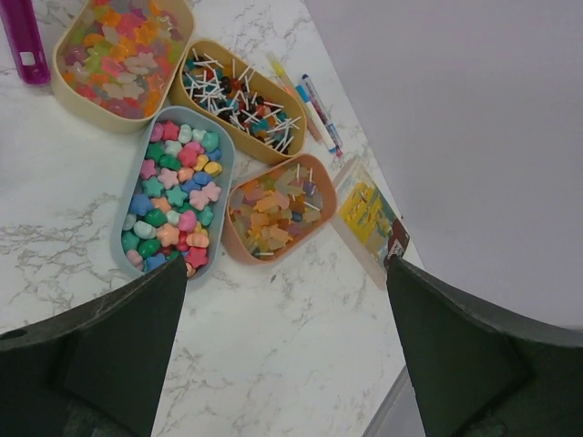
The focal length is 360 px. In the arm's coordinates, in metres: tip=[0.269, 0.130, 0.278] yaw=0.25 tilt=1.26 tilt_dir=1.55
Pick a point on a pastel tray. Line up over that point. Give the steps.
Pastel tray: at (183, 116)
Spot straight below the gripper: (111, 303)
Error right in the picture ≈ 0.039 m
Error up in the picture ≈ 0.206 m
Picture right, in the arm's axes = (cos(yaw), sin(yaw)) = (cos(0.25), sin(0.25)) = (0.969, 0.247)
Picture up, in the arm's axes = (-sin(yaw), cos(yaw)) = (-0.247, 0.969)
Move = error right × picture right + error up × picture up = 0.039 × (0.969, 0.247) + 0.206 × (-0.247, 0.969) = (-0.013, 0.209) m
Goal = tip + move = (0.269, 0.130) + (-0.013, 0.209) = (0.256, 0.339) m
Distance to move = √((-0.013)² + 0.209²) = 0.209 m
Lined up already (within 0.02 m)? 0.209 ≥ 0.02, so no
